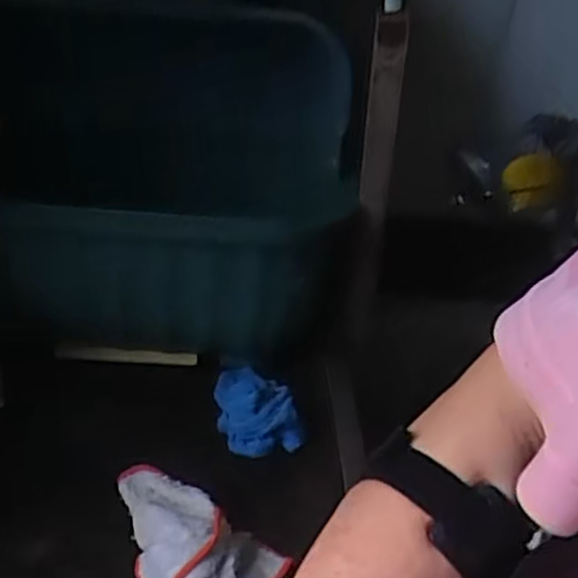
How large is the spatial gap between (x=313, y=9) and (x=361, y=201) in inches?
7.64

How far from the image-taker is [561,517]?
10.56 inches

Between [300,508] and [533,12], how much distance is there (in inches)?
26.71

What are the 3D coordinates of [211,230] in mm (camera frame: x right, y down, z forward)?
(-72, -49, 688)

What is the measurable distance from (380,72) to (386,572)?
1.617 feet

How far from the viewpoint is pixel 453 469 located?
1.079ft

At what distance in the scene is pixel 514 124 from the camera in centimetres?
111.2

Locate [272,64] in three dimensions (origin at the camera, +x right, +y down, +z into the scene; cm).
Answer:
(-2.3, -23.1, 85.8)

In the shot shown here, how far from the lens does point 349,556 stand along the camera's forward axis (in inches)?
12.52

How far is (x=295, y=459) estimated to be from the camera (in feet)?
2.341

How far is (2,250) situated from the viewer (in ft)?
2.217

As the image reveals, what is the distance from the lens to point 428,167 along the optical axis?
3.688ft

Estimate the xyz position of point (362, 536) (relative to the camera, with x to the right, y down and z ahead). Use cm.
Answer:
(3.2, 10.7, 32.2)

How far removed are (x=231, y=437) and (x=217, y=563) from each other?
0.174 m

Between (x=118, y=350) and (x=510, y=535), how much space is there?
1.718 ft

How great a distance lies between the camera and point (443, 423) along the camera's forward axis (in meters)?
0.340

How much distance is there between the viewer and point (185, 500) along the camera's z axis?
58.2 cm

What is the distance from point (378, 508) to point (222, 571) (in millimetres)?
239
